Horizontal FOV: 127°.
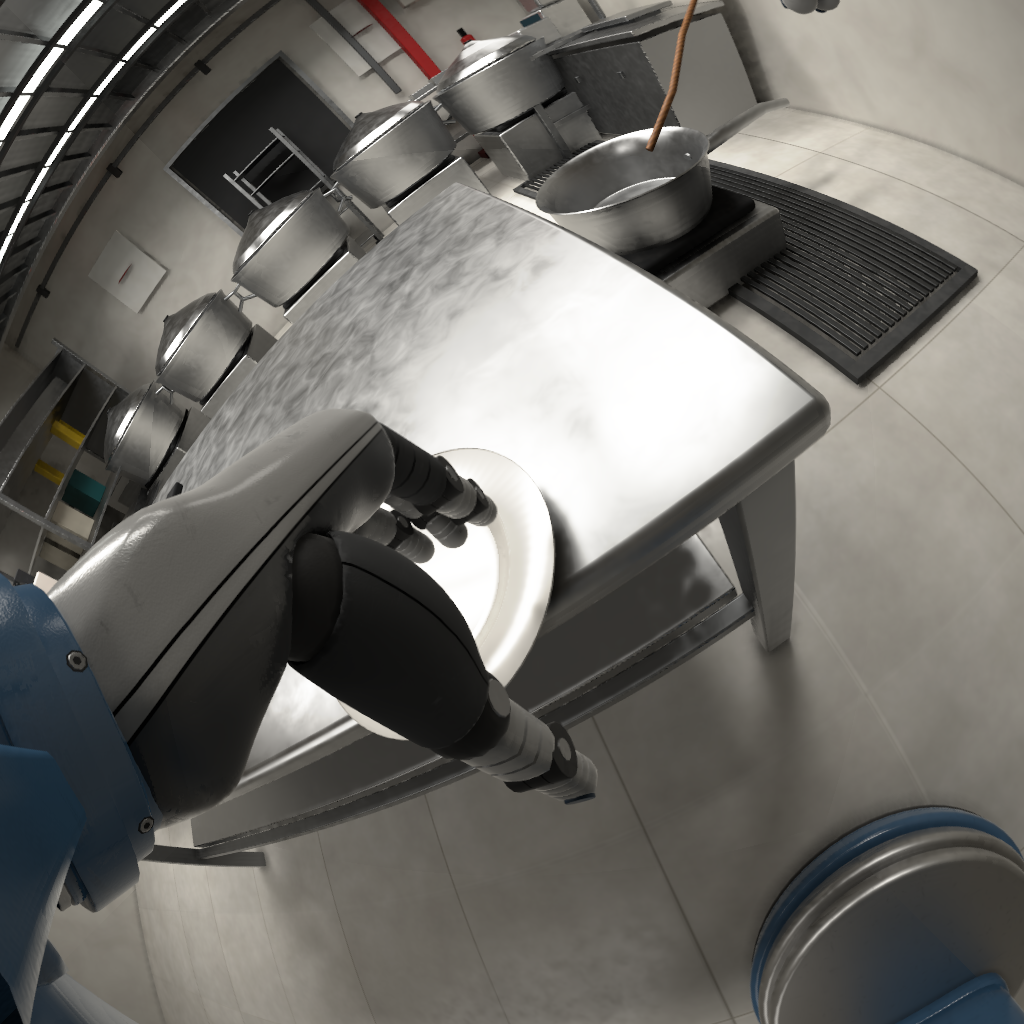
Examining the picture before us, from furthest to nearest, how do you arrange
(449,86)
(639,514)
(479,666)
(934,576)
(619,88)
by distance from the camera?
(449,86), (619,88), (934,576), (639,514), (479,666)

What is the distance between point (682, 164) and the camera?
1401 mm

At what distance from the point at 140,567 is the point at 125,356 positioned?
21.420ft

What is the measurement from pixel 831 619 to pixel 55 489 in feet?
20.53

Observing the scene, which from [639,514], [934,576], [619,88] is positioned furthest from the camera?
[619,88]

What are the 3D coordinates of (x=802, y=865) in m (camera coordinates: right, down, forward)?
(0.629, 0.765, 0.652)

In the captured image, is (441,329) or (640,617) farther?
(640,617)

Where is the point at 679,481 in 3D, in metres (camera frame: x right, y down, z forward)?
(0.117, -0.021, 0.309)

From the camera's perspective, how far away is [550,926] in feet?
2.79

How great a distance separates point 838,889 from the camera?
45.9 cm

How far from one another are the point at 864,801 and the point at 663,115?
211.1 centimetres

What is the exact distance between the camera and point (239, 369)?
10.658ft

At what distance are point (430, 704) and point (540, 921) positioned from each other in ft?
4.17

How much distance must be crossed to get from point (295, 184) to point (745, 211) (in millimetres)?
4587

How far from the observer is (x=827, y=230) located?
126.2 centimetres

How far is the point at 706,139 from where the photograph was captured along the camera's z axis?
113.6cm

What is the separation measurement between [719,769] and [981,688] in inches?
25.97

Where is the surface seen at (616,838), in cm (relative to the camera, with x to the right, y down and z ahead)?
(25.2, 78.9, 90.6)

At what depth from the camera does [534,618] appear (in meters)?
0.30

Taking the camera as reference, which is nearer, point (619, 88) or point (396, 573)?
point (396, 573)

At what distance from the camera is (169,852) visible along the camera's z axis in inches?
42.73

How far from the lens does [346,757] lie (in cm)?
100.4
